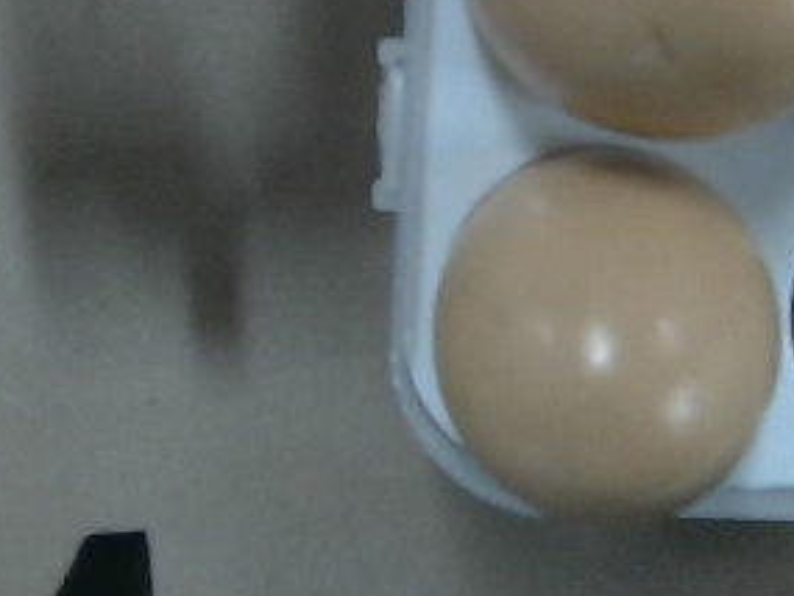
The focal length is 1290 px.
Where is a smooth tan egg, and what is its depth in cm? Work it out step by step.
Position in the image: (605, 302)
Edges: (607, 154), (607, 513)
Span in the image = 513 - 154 = 359 px
True span ~ 4.1 cm
Distance from the camera = focal length * true span / span in the image = 1290 * 4.1 / 359 = 14.7 cm
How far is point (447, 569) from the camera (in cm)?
21.1
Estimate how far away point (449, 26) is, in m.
0.151
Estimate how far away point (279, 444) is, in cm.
20.6
